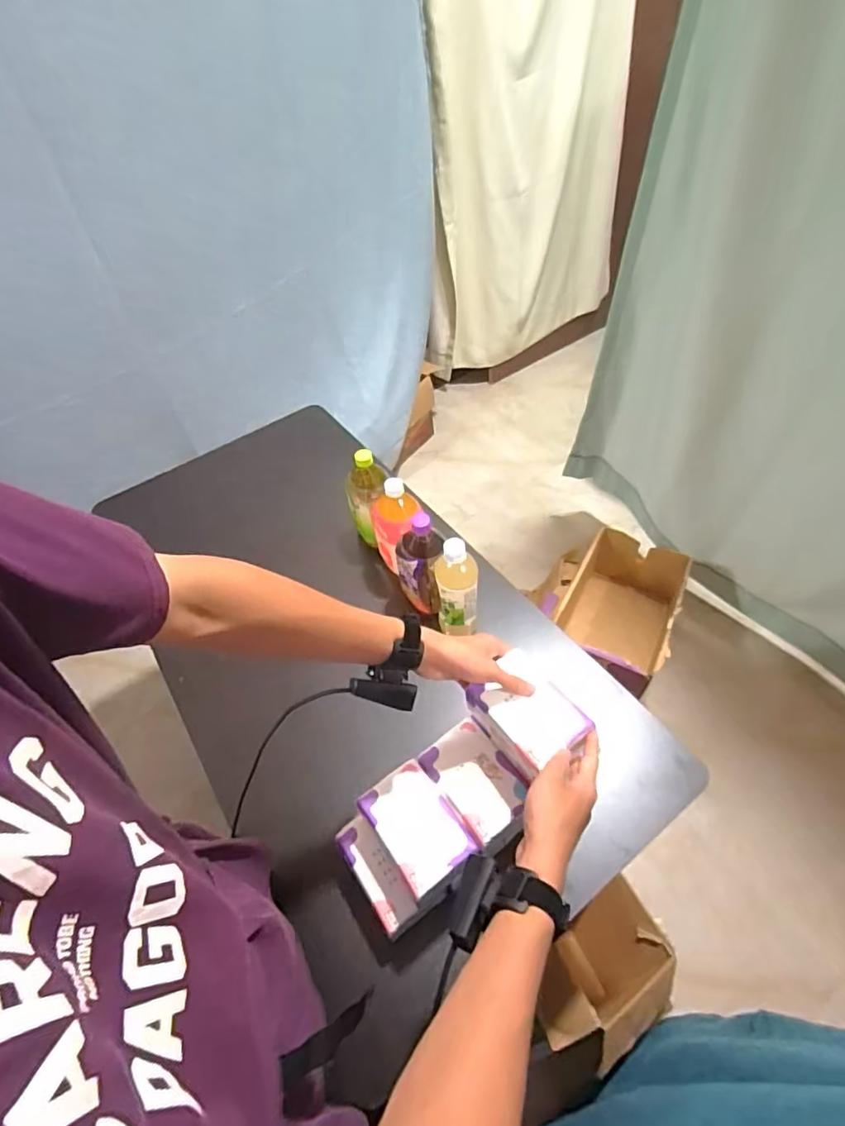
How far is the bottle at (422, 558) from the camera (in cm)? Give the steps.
Edges: (422, 511), (416, 611)
Real size ≈ 16.7 cm
Size in the image = √((422 - 416)² + (611 - 511)²) = 100 px
Focal length ≈ 530 px
Depth = focal length × real size / size in the image = 530 × 16.7 / 100 = 88.5 cm
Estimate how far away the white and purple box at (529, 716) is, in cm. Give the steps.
Edges: (496, 661), (575, 745)
Real size ≈ 13.9 cm
Size in the image = √((575 - 496)² + (745 - 661)²) = 115 px
Depth = focal length × real size / size in the image = 530 × 13.9 / 115 = 64.1 cm
